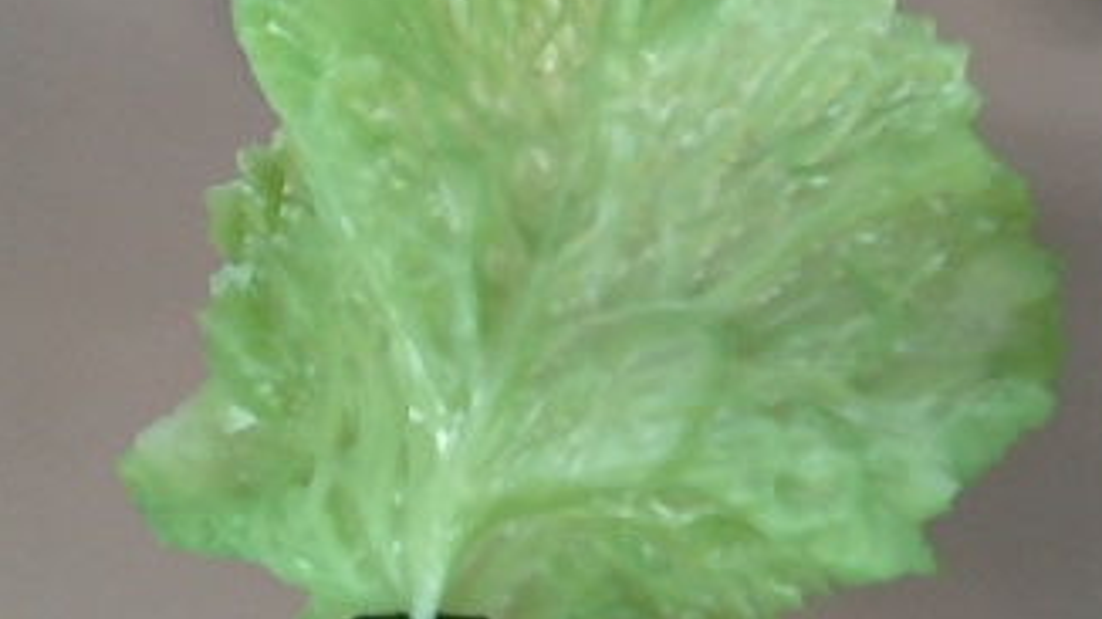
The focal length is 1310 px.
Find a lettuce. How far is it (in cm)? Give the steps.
Position in the image: (627, 309)
Edge pixels: (226, 255), (1053, 366)
Span in the image = √((1053 − 226)² + (366 − 255)²) = 834 px
True span ≈ 10.9 cm
Depth = focal length × true span ÷ span in the image = 1310 × 10.9 ÷ 834 = 17.1 cm
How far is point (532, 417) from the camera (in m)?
0.161
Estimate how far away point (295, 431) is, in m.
0.170
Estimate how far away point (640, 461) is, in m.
0.160
